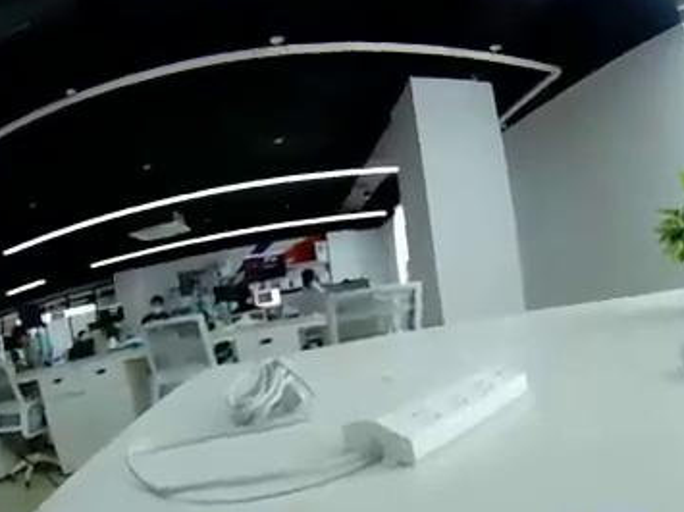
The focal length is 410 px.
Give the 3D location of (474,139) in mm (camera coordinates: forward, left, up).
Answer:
(3178, -1046, 1002)

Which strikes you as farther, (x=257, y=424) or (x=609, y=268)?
(x=609, y=268)

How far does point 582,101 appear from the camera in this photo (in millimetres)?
2829

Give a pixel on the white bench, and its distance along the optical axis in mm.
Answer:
[567,434], 275 mm

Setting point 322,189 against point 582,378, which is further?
point 322,189

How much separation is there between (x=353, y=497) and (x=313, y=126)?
4.308m

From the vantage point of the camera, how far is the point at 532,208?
3.719 metres

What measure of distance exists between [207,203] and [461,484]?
560.7 centimetres

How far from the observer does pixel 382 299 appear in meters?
1.801

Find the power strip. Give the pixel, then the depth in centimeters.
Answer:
[438, 412], 32.6 centimeters

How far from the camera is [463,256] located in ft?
10.126

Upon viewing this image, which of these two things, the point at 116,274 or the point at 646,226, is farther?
the point at 116,274

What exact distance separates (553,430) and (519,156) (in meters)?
4.100

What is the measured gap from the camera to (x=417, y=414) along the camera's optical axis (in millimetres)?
323

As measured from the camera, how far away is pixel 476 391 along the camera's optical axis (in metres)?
0.363

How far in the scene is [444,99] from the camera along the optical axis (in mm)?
3171

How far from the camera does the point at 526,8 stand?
89.90 inches

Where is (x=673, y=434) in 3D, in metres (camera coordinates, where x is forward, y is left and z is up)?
(0.220, -0.259, -0.132)

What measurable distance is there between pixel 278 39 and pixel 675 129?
283.7cm
